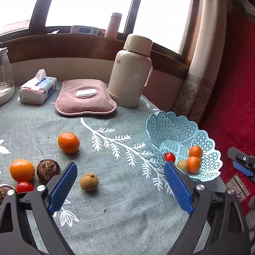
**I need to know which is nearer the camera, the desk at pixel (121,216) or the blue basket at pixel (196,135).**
desk

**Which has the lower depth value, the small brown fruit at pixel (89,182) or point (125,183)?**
small brown fruit at pixel (89,182)

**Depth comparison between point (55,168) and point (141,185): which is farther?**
point (141,185)

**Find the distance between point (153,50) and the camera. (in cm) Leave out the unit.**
69.8

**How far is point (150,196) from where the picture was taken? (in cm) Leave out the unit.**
17.8

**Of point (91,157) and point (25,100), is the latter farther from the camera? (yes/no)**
Yes.

